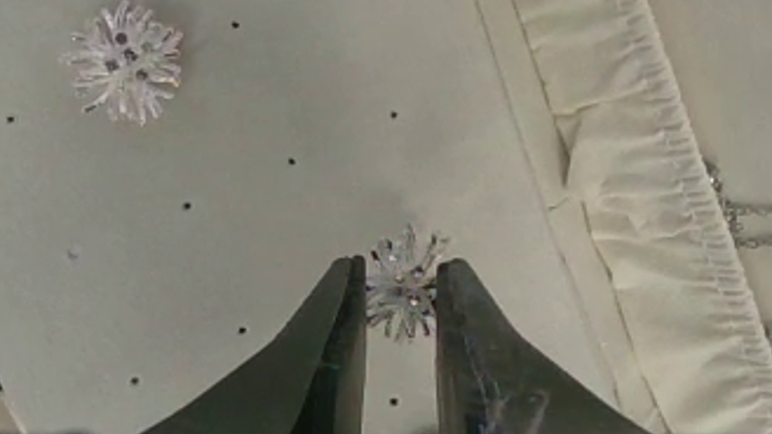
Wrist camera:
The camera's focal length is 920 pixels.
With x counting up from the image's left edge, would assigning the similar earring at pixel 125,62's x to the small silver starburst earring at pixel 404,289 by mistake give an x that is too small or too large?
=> too small
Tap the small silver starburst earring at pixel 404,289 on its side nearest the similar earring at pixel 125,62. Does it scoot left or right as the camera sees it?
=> right
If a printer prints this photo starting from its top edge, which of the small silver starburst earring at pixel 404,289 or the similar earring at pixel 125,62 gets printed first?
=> the similar earring
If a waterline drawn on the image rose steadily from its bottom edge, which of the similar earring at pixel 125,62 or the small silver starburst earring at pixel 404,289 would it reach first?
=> the small silver starburst earring
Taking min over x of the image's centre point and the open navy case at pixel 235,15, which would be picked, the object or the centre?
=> the object
